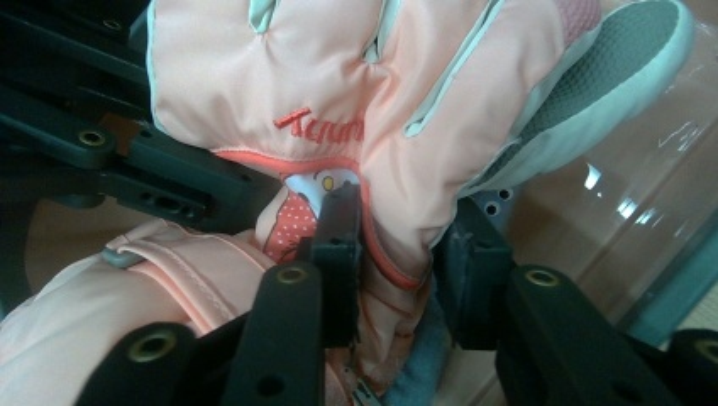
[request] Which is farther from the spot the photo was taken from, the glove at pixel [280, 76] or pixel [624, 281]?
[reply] pixel [624, 281]
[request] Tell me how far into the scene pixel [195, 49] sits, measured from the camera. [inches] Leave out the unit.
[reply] 3.6
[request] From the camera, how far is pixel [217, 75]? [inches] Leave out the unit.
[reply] 3.7
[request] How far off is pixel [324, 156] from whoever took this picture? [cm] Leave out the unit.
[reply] 8.9
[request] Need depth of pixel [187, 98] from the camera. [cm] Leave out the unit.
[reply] 9.4
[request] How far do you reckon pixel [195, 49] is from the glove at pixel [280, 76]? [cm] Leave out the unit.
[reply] 2.4
